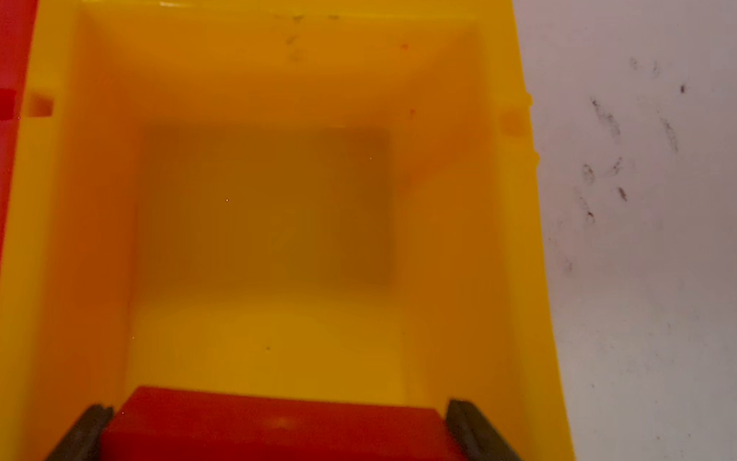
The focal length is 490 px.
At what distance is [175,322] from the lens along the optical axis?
16.4cm

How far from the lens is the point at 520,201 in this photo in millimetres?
123

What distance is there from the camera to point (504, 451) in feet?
0.296

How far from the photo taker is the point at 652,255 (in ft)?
0.720

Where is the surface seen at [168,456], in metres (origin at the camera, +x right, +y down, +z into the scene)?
(-0.032, 0.033, 0.076)

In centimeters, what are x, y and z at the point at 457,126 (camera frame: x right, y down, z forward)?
(2.2, -2.7, 13.7)

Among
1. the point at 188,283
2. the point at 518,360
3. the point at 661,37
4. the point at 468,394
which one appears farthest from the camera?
the point at 661,37

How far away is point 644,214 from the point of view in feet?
0.727

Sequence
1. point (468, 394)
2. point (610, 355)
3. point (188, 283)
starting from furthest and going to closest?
point (610, 355) > point (188, 283) > point (468, 394)

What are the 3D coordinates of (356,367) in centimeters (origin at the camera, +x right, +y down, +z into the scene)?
(-0.7, 4.3, 17.9)

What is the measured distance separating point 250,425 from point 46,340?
54 millimetres

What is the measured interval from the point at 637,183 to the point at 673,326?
52mm

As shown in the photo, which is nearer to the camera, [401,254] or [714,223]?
[401,254]

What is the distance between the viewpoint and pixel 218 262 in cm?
16.9

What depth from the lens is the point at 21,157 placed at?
0.096 m

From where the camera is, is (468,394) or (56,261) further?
(468,394)

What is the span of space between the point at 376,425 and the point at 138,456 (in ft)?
0.131

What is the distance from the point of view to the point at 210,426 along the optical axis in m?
0.081

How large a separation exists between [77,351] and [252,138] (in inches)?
3.55

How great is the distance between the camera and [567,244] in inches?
8.34

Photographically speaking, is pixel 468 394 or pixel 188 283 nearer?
pixel 468 394

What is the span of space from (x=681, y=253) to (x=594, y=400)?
0.216ft

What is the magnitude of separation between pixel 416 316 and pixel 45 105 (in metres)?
0.128
